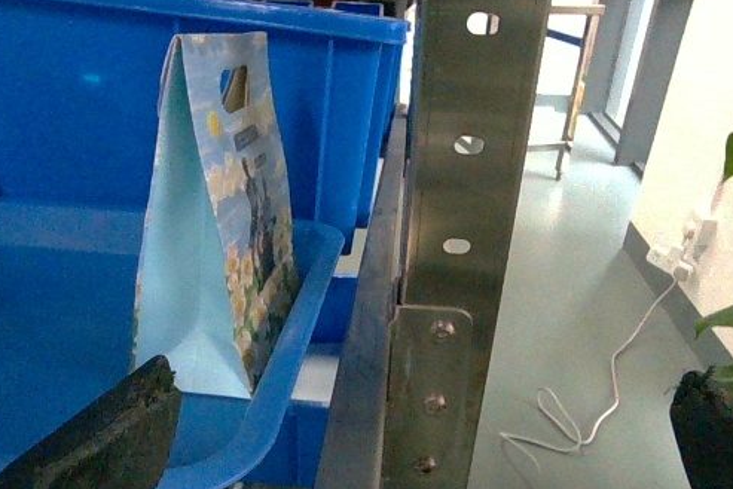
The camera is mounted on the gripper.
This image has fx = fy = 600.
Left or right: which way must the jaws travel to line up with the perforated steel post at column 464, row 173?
Right.
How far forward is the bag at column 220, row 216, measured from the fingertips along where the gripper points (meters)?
About 0.136m.
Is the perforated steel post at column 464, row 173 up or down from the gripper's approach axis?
Down.
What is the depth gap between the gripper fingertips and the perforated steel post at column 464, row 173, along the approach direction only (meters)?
About 0.162m.
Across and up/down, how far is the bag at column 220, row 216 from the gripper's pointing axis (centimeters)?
7.3cm left, 4.0cm down.
